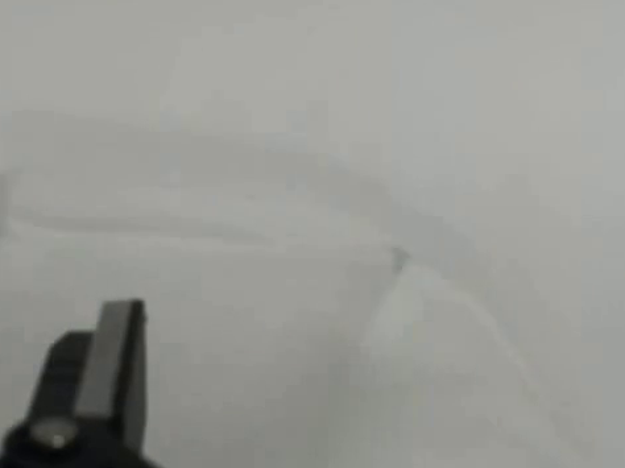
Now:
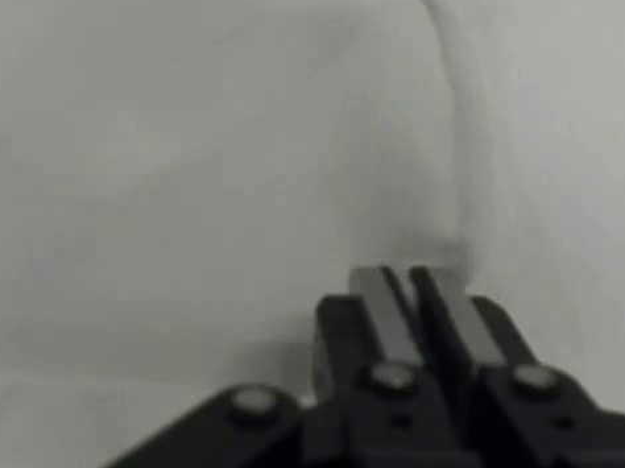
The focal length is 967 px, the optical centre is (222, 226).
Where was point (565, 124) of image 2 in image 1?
[607, 257]
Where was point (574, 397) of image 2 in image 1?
on the gripper
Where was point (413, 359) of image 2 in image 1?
on the gripper
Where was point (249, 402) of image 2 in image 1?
on the gripper
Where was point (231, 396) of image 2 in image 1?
on the gripper
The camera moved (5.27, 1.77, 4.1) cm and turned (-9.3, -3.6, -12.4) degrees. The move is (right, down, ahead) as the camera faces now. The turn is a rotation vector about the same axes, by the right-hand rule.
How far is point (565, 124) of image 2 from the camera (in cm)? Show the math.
Match in image 1: (607, 257)
Lens distortion: small
Without the rotation = (607, 257) rotated by (9.3, 3.6, 12.4) degrees = (680, 191)
Disparity in x = 680 - 565 = 115 px
Pixels from centre = 680 - 222 = 458 px
Depth = (focal length · move right - pixels from centre · move ahead) / disparity = (967 · 5.27 - 458 · 4.1) / 115 = (5096.09 - 1877.8) / 115 = 3218.29 / 115 = 28.0 cm
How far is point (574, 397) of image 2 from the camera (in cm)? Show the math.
Match in image 1: it moves with the camera, so can't triangulate
Depth by eye ≈ 12.6 cm
